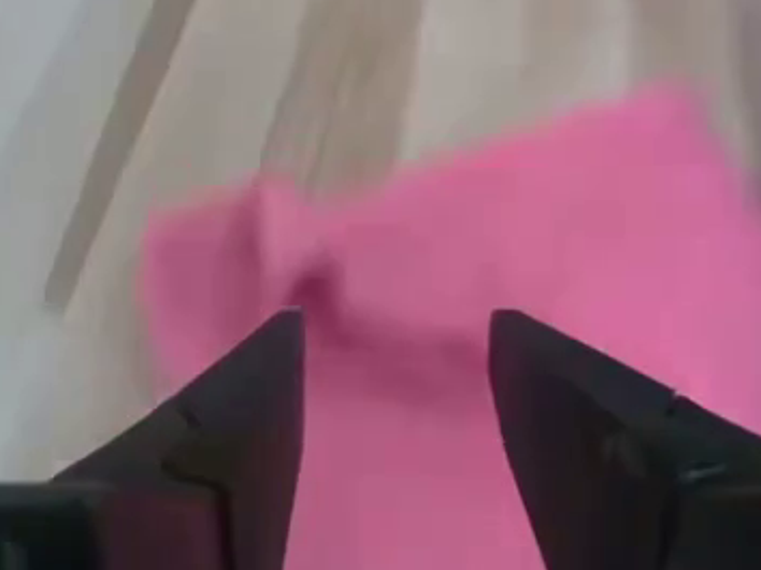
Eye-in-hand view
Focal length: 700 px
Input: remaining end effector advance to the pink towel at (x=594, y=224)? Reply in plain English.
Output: Estimated 12.4 cm.
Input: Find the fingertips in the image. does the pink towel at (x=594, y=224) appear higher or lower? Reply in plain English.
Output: The pink towel at (x=594, y=224) is higher in the image.
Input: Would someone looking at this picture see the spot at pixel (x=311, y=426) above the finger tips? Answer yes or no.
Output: No.
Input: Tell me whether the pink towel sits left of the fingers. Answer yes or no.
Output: no
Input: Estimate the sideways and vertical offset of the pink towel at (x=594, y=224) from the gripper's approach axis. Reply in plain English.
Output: Move the gripper 7.8 cm right and 3.1 cm down.
